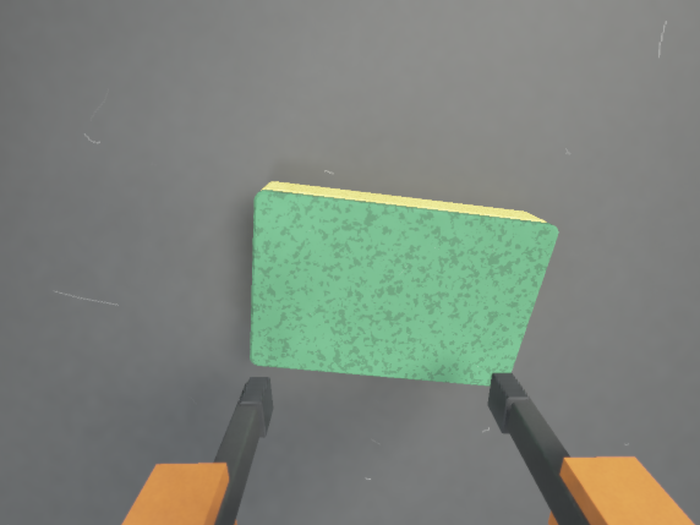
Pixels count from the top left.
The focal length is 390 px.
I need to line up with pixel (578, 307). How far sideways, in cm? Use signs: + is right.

+9.8

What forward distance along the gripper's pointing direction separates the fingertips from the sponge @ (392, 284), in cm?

2.4

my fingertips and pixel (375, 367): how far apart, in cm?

2.6

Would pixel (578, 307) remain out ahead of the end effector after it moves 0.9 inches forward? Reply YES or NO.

YES.

